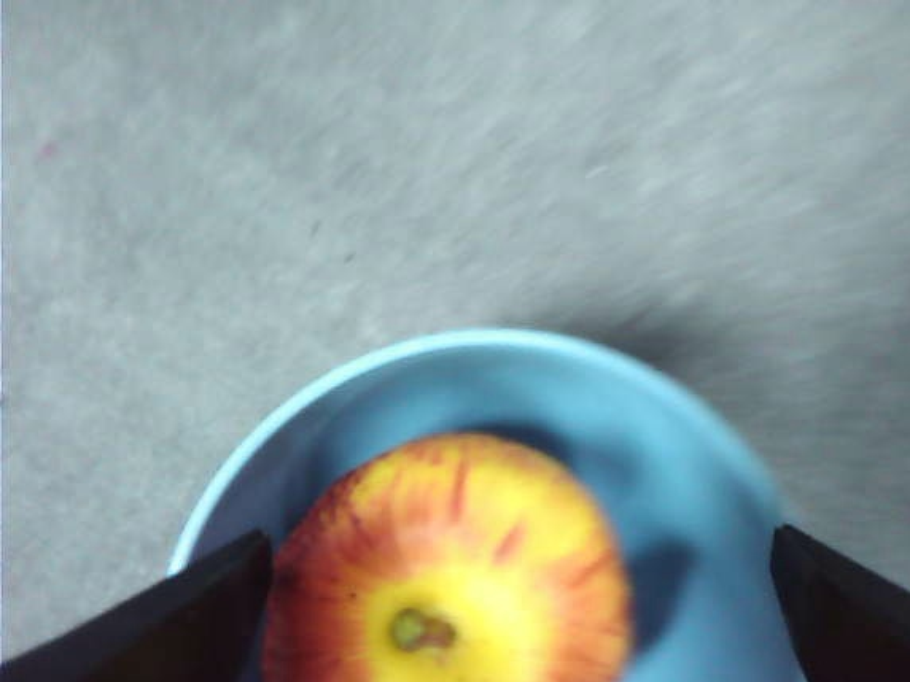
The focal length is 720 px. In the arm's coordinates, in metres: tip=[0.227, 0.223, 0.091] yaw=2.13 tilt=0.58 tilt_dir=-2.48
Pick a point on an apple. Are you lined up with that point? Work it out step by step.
Apple: pixel (447, 627)
Spot straight below the gripper: (527, 551)
Offset right in the picture ≈ -0.014 m
Offset up in the picture ≈ -0.013 m
Picture right, in the arm's axes = (cos(yaw), sin(yaw)) = (cos(2.13), sin(2.13)) = (-0.531, 0.848)
Picture up, in the arm's axes = (-sin(yaw), cos(yaw)) = (-0.848, -0.531)
Move = offset right · picture right + offset up · picture up = -0.014 · (-0.531, 0.848) + (-0.013) · (-0.848, -0.531) = (0.018, -0.005) m
Target = tip + move = (0.227, 0.223) + (0.018, -0.005) = (0.245, 0.218) m
Distance to move = √(0.018² + (-0.005)²) = 0.019 m
Lined up (within 0.02 m)? 0.019 < 0.02, so yes
